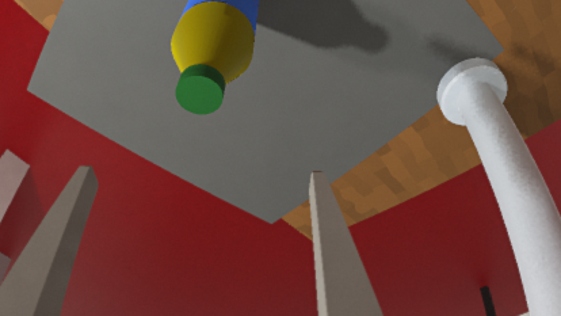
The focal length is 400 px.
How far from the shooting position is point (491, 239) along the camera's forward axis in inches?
95.39

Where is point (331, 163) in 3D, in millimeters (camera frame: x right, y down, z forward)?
(70, 8, 551)

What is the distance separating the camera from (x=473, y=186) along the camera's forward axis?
2.020 m

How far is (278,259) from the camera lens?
2.527 meters

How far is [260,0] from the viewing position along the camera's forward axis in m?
0.382

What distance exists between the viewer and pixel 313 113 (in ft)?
1.600

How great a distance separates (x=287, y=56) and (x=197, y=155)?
19.7 cm

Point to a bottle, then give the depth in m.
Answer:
(216,33), 0.254 m

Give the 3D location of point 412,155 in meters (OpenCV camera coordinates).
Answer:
(0.184, -0.002, 0.542)

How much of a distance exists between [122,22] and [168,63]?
71mm

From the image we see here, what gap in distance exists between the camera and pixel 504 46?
414mm

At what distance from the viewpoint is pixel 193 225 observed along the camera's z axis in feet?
7.445

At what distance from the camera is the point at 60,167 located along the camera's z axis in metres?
1.940
